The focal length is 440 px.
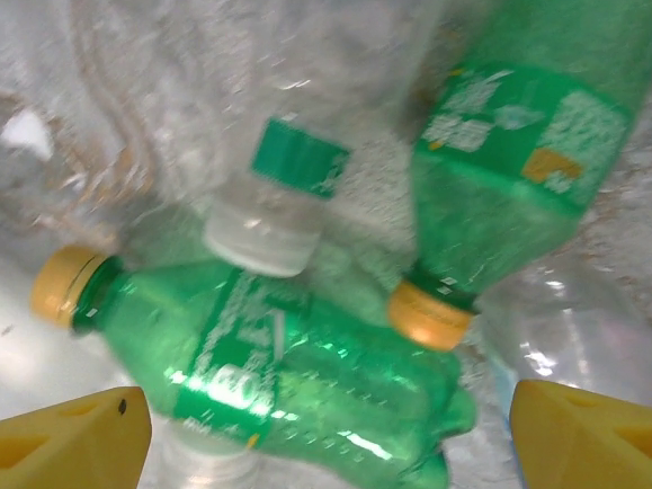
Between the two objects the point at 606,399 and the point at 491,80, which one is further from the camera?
the point at 491,80

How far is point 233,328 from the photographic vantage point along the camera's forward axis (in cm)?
14.0

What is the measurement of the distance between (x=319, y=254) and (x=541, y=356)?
0.094m

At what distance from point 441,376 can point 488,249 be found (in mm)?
48

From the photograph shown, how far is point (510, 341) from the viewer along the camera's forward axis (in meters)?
0.160

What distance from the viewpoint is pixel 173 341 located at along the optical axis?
140 mm

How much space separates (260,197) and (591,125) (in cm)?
10.0

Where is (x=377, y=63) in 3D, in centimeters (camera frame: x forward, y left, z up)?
(17.7, -2.1, 7.3)

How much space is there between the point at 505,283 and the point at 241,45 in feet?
0.478

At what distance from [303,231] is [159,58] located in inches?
3.81

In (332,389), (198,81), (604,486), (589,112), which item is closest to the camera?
(604,486)

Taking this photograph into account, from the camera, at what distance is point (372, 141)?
0.601 feet

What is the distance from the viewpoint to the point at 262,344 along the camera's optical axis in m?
0.141

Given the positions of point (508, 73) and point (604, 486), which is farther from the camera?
point (508, 73)

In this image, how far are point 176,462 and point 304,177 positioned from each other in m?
0.117

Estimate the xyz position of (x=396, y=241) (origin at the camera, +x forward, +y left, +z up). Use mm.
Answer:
(192, -31, 1)

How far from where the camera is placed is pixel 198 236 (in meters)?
0.191

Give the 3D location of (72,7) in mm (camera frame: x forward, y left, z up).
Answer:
(172, 101, 94)

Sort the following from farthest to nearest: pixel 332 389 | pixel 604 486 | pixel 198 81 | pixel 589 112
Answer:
pixel 198 81, pixel 332 389, pixel 589 112, pixel 604 486

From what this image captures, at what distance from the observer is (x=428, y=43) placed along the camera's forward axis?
0.175 meters

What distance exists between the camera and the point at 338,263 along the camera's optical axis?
0.634 feet

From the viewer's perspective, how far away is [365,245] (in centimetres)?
19.2
